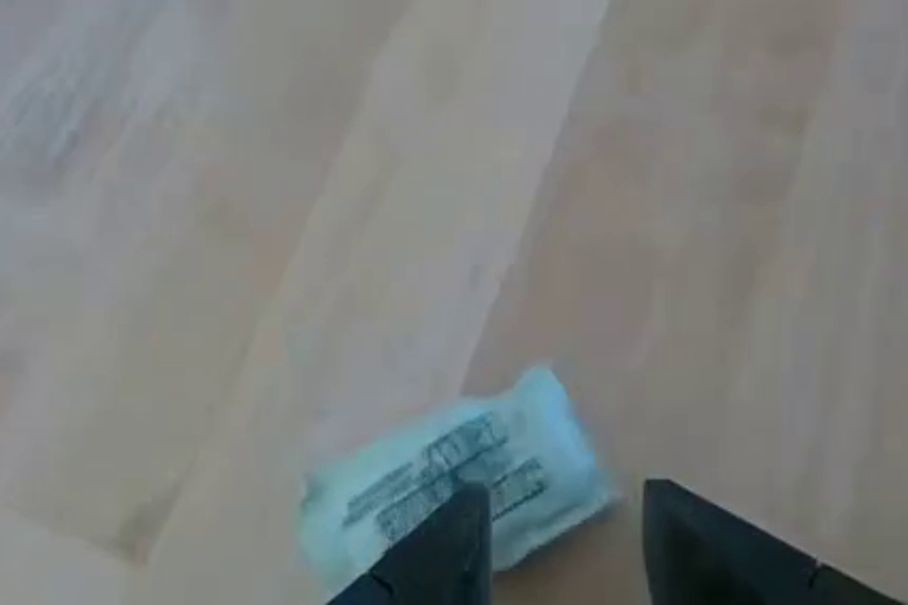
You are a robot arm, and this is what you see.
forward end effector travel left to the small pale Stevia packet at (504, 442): 1.4 cm
